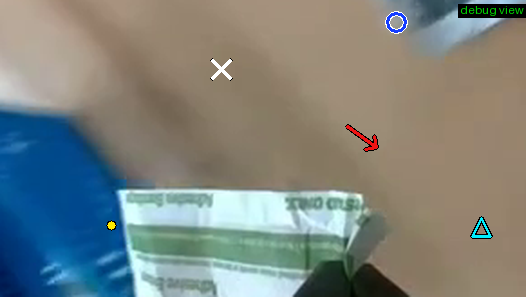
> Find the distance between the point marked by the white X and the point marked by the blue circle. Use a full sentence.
Taking depth into account, the point marked by the white X and the point marked by the blue circle are 0.071 m apart.
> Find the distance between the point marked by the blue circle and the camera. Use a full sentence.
The point marked by the blue circle sits 0.185 m from the camera.
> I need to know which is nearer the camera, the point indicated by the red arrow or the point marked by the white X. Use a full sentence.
Of the point marked by the white X and the point indicated by the red arrow, the one nearer the lens is the point indicated by the red arrow.
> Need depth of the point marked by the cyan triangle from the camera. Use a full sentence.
Seen from the camera, the point marked by the cyan triangle lies at a depth of 0.180 m.
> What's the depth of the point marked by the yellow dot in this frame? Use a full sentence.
The point marked by the yellow dot lies at roughly 0.233 m from the camera.
